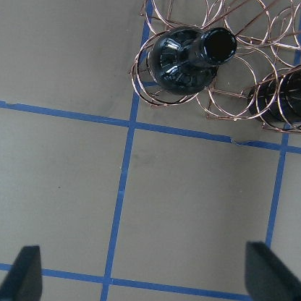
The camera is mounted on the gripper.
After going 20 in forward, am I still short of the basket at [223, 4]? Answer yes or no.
no
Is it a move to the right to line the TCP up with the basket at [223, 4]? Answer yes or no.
yes
